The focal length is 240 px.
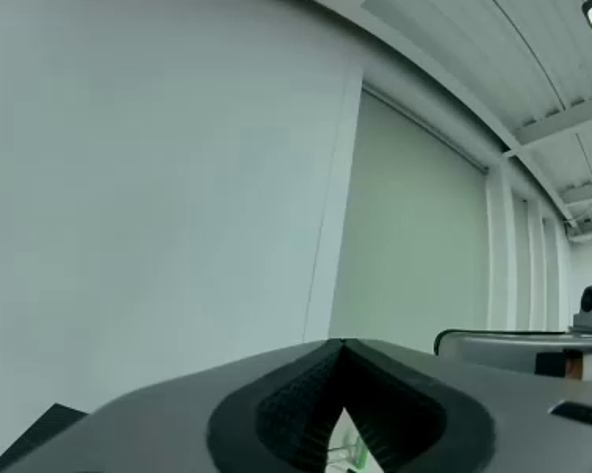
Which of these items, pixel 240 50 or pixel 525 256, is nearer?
pixel 240 50

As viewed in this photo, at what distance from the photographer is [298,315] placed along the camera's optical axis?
0.832 meters

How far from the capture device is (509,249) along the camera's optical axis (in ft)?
4.966

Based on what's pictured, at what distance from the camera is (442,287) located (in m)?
1.341

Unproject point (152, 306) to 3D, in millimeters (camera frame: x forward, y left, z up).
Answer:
(692, 449, -215)

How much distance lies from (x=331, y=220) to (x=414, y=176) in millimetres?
857

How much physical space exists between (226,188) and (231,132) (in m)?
0.226

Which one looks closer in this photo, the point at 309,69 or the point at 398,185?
the point at 309,69

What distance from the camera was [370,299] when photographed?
1134 millimetres

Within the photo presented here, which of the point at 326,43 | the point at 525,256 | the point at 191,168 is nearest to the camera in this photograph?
the point at 191,168

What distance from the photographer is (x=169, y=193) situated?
0.757 m

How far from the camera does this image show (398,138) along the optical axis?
1.412 meters

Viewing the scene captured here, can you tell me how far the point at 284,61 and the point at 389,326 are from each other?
1.442 m

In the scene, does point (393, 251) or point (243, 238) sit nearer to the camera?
point (243, 238)

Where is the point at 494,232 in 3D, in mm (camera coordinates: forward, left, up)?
(1642, -1737, 20)

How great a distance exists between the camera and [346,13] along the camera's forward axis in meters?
1.020

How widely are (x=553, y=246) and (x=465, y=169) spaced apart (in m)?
2.286

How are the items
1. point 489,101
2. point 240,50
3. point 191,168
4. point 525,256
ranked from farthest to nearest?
point 525,256
point 489,101
point 240,50
point 191,168

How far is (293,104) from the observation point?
95.9cm

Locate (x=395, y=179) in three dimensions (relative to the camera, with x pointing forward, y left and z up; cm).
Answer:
(133.0, -60.1, 35.3)

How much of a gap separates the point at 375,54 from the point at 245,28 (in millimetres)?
830

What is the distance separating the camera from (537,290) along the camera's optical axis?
1.818 m

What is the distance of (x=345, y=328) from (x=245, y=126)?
980 millimetres
